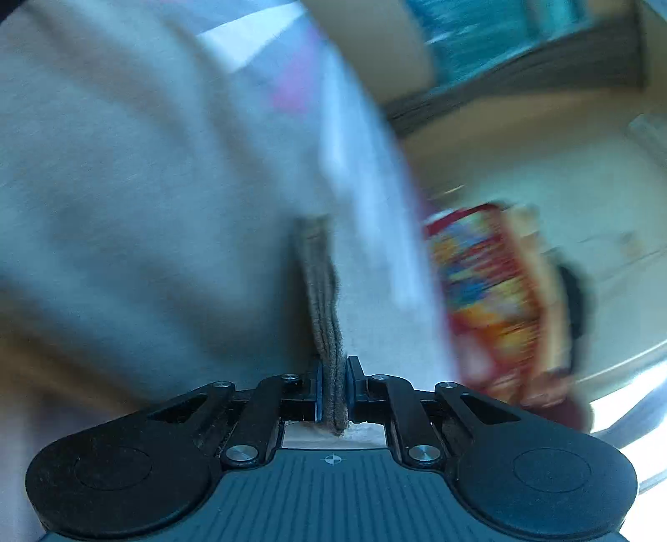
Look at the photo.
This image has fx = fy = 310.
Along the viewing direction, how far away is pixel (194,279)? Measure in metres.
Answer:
0.118 metres
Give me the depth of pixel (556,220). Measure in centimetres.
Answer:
138.0 centimetres
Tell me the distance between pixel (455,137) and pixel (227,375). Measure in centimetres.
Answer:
236.9 centimetres
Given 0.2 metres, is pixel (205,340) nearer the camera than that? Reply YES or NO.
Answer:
YES
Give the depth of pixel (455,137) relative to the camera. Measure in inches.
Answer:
77.7 inches
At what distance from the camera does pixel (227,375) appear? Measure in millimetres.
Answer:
118 millimetres
